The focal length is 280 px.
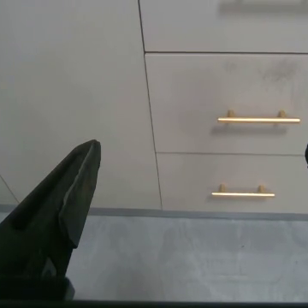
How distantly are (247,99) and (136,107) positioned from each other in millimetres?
212

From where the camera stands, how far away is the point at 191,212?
78.9 cm

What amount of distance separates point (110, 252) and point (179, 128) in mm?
391

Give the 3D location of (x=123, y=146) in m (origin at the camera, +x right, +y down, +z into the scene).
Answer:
(-0.064, -0.017, 0.619)

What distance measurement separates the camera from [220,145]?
0.594 metres

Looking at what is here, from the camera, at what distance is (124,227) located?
785 millimetres

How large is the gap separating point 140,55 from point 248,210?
1.719 feet

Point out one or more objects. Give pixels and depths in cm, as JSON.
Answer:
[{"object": "gold-handled drawers", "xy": [271, 86], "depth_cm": 48.3}]

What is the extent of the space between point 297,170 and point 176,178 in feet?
0.958

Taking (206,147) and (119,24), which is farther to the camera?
(206,147)

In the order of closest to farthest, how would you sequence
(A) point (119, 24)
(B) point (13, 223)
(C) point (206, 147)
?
(B) point (13, 223) → (A) point (119, 24) → (C) point (206, 147)

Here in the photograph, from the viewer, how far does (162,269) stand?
72.1cm

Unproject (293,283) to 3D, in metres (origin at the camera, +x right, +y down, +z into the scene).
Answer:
(0.355, 0.333, 0.678)

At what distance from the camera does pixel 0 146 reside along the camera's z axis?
65.1 centimetres

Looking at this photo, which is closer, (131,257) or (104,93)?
(104,93)

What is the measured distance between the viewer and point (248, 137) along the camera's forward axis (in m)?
0.571

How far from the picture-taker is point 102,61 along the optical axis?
1.591ft

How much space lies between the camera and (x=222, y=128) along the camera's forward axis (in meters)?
0.561
